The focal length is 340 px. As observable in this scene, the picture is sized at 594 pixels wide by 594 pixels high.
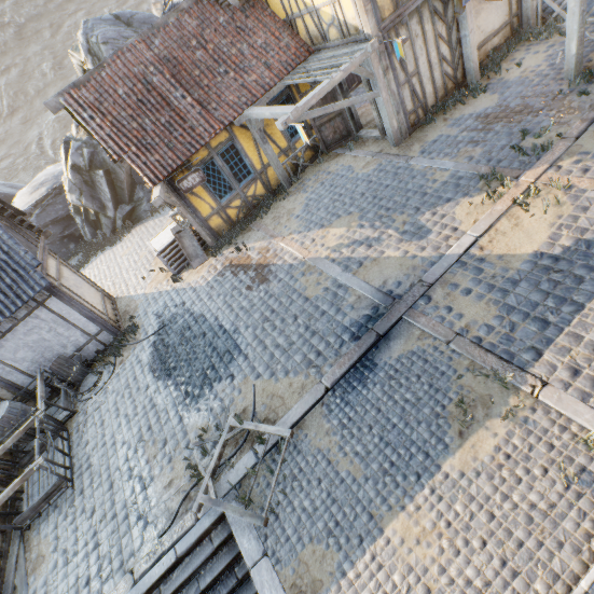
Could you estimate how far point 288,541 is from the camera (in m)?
5.22

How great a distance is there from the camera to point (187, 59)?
10507 mm

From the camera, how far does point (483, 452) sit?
4.79 metres

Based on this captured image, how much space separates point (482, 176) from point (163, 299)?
9.95m

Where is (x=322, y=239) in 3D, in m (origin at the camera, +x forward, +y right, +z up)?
(9.52, 0.71, 1.57)

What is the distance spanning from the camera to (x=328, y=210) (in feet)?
33.8

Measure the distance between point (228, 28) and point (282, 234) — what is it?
6.69 m

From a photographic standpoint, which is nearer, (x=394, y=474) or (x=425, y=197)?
(x=394, y=474)

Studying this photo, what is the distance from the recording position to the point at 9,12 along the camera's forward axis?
67000 mm

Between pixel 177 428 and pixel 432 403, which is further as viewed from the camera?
pixel 177 428

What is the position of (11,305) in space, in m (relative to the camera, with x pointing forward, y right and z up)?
(8.63, -7.24, -0.22)

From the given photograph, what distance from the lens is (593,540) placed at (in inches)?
151

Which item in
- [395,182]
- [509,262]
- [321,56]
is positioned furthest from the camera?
[321,56]

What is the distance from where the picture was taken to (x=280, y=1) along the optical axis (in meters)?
10.3

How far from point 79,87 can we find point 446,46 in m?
10.8

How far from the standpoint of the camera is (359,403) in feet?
19.9

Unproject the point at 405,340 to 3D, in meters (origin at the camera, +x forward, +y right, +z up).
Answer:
(6.43, 2.02, -0.80)

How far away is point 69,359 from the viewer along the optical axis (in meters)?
10.4

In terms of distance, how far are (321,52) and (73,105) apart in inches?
294

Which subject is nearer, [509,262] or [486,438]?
[486,438]

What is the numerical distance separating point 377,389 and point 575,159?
6311 millimetres

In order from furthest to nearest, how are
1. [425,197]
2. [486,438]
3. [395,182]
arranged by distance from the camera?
[395,182], [425,197], [486,438]

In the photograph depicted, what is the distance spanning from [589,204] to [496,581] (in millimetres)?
6296
